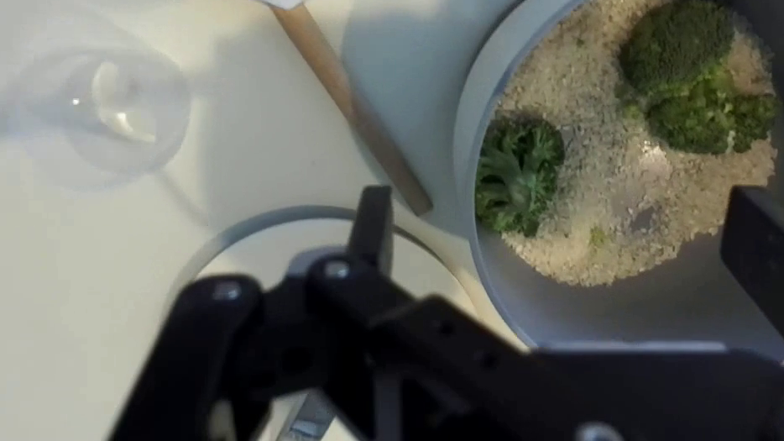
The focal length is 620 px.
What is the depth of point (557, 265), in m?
0.369
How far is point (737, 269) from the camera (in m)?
0.153
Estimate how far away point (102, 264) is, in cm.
37.8
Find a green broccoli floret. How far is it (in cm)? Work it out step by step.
Location: (520, 162)
Edges: (510, 231), (528, 118)
Size in pixels = √((528 − 510)² + (231 − 118)²) = 114 px
Real size ≈ 6.7 cm
Depth = focal length × real size ÷ size in pixels = 620 × 6.7 ÷ 114 = 36.4 cm
